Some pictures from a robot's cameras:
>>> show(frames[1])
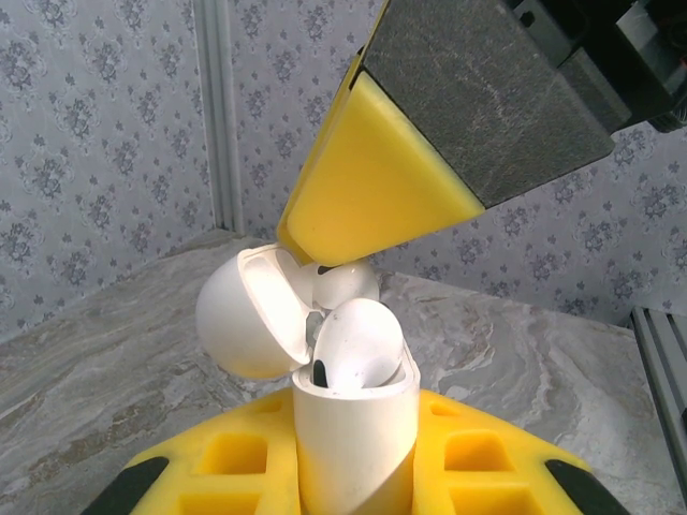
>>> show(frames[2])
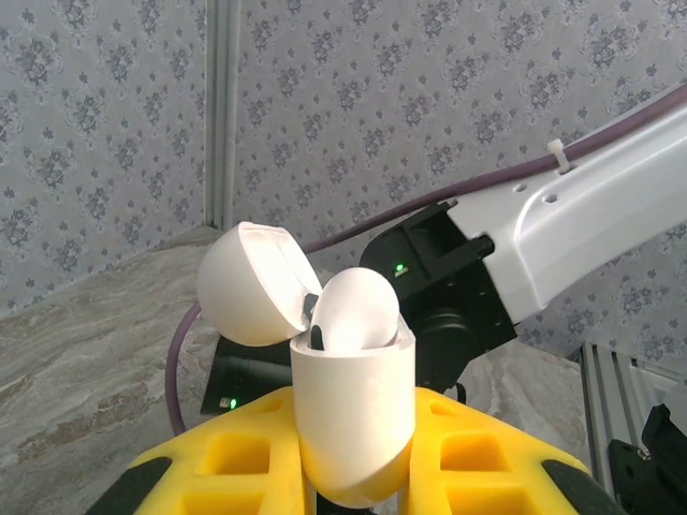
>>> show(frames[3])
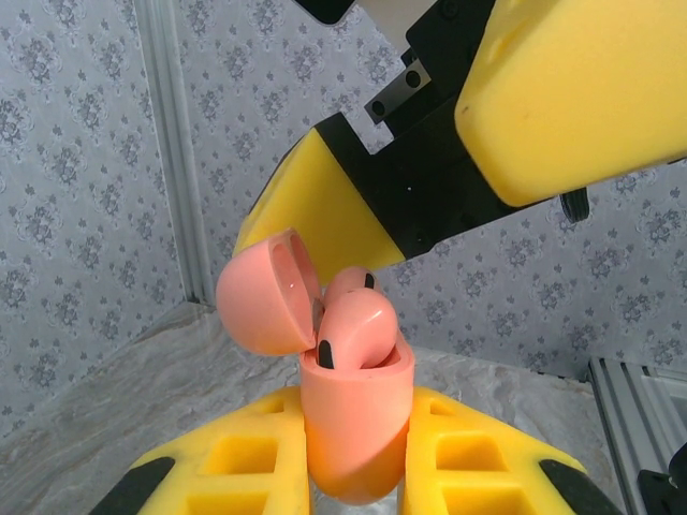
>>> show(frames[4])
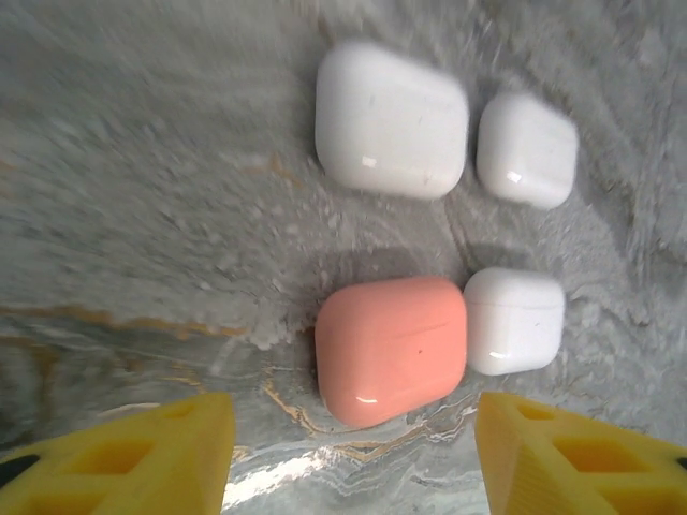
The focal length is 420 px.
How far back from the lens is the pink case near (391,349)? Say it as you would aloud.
thirteen centimetres
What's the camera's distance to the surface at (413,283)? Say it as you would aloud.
fourteen centimetres
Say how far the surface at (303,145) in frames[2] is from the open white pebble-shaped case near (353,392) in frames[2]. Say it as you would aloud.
seventy-four centimetres
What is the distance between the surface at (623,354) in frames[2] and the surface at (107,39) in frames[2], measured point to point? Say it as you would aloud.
ninety centimetres
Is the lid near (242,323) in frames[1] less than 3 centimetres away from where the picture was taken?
no
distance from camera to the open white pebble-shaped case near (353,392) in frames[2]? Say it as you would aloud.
six centimetres
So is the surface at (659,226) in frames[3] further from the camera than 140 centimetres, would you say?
no
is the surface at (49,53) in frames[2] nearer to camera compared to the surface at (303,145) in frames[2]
yes
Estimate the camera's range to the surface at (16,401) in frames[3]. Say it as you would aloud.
fifty-five centimetres
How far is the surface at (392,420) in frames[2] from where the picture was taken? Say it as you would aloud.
six centimetres
